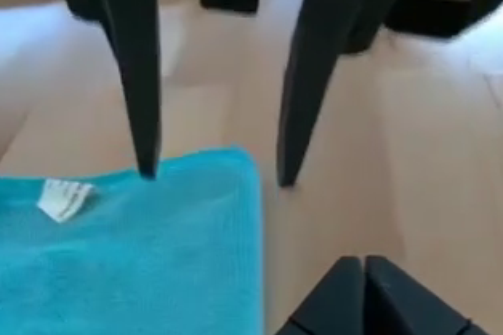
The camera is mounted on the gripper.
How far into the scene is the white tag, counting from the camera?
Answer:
279 millimetres.
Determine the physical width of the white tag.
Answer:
26 millimetres.
